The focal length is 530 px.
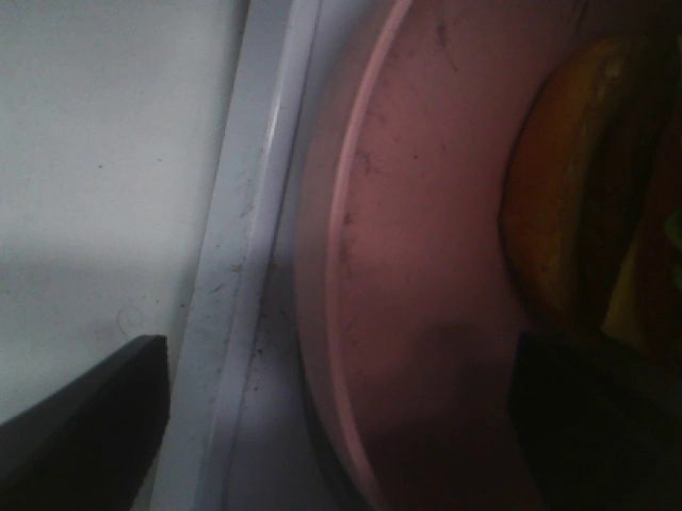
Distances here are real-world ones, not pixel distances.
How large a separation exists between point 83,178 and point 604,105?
0.16m

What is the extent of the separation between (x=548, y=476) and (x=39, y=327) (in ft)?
0.47

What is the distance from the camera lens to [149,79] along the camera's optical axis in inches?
6.80

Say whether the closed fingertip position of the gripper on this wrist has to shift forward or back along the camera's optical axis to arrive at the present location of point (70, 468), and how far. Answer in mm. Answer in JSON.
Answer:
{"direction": "back", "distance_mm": 42}

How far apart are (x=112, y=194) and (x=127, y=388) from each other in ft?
0.30

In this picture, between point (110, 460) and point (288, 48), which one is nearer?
point (110, 460)

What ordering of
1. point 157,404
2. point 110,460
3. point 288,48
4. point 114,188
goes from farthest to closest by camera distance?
point 114,188 > point 288,48 > point 157,404 > point 110,460

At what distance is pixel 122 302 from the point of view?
176 mm

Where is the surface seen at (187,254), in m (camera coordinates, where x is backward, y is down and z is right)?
(-0.187, 0.007, -0.054)

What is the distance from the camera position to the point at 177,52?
0.18 meters

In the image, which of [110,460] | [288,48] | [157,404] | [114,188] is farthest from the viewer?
[114,188]

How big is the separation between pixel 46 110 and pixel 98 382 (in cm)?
10.0

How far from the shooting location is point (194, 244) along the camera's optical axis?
7.40 inches

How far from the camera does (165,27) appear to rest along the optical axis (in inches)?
6.85

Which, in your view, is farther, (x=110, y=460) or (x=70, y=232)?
(x=70, y=232)

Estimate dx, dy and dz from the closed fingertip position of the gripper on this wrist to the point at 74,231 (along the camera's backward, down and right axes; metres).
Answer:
(-0.044, -0.032, -0.082)

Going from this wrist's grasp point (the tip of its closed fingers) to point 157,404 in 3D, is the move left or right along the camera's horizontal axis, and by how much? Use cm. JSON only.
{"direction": "left", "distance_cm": 3.8}

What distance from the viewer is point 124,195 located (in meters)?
0.17

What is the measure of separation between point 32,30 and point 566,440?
0.555ft

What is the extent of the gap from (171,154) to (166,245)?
3.1cm

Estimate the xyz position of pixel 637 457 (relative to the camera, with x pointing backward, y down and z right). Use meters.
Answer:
(-0.076, 0.032, 0.042)

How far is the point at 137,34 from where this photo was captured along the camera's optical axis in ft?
0.56

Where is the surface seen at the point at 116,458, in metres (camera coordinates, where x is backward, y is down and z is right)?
(-0.094, 0.039, -0.039)

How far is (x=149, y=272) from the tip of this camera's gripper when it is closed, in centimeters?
9.0

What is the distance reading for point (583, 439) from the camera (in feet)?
0.30

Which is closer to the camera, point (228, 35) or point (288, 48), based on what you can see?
point (288, 48)

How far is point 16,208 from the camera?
0.15 metres
